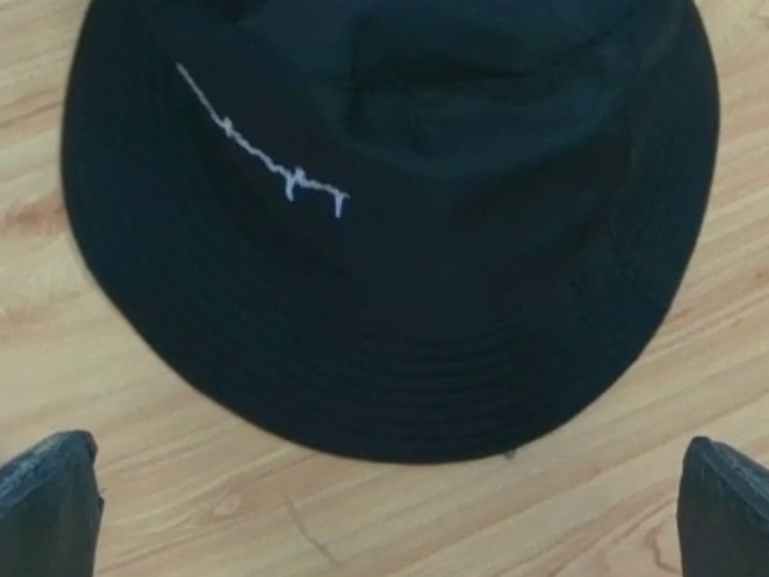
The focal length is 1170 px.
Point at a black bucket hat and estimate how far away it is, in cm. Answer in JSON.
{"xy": [387, 76], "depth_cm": 30.5}
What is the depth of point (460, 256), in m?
0.335
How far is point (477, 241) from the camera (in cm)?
33.3
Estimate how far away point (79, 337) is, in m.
0.400
